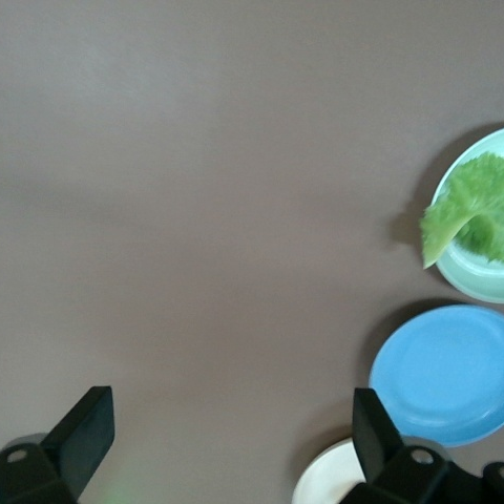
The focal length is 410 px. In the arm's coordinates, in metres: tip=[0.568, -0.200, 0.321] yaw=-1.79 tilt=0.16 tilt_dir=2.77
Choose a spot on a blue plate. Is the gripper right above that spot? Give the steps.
Blue plate: pixel (452, 375)
Spot straight below the gripper: (256, 240)
Error right in the image ~ 0.248 m
Error up in the image ~ -0.181 m
Image right, in the arm's axes = (cos(yaw), sin(yaw)) = (cos(-1.79), sin(-1.79)) = (-0.217, -0.976)
Image up, in the arm's axes = (-sin(yaw), cos(yaw)) = (0.976, -0.217)
Move = error right * image right + error up * image up = 0.248 * (-0.217, -0.976) + (-0.181) * (0.976, -0.217) = (-0.230, -0.203) m
Target = tip + move = (0.568, -0.200) + (-0.230, -0.203) = (0.338, -0.403) m
Distance to move = sqrt((-0.230)**2 + (-0.203)**2) = 0.307 m
Lined up (within 0.02 m)? 0.307 >= 0.02, so no
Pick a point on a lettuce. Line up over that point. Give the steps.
Lettuce: pixel (494, 205)
Spot straight below the gripper: (256, 240)
Error right in the image ~ 0.263 m
Error up in the image ~ 0.040 m
Image right, in the arm's axes = (cos(yaw), sin(yaw)) = (cos(-1.79), sin(-1.79)) = (-0.217, -0.976)
Image up, in the arm's axes = (-sin(yaw), cos(yaw)) = (0.976, -0.217)
Move = error right * image right + error up * image up = 0.263 * (-0.217, -0.976) + 0.040 * (0.976, -0.217) = (-0.018, -0.265) m
Target = tip + move = (0.568, -0.200) + (-0.018, -0.265) = (0.550, -0.465) m
Distance to move = sqrt((-0.018)**2 + (-0.265)**2) = 0.266 m
Lined up already (within 0.02 m)? 0.266 >= 0.02, so no
